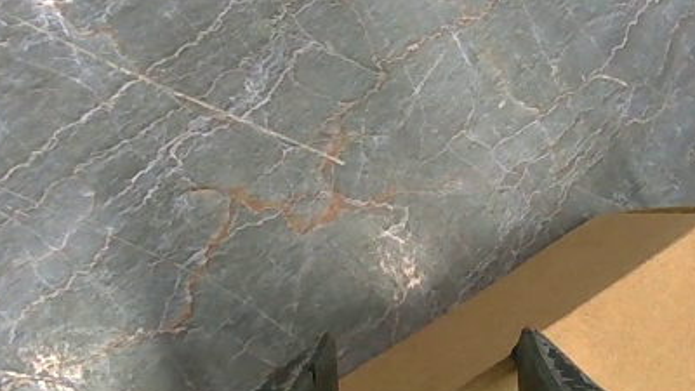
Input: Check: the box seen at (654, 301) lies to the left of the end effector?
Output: no
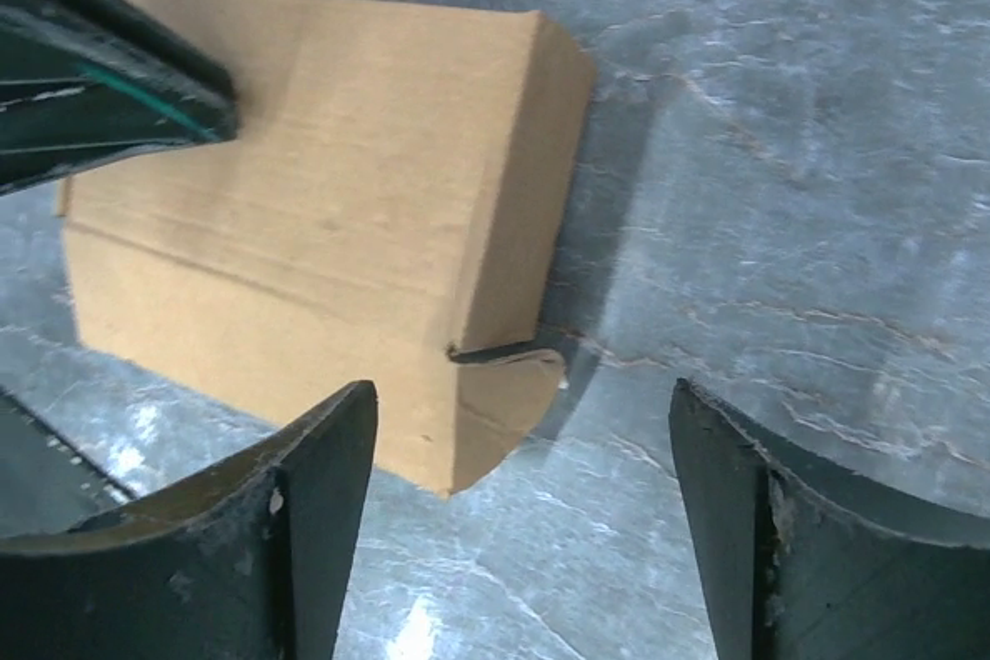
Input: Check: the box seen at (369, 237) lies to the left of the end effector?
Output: yes
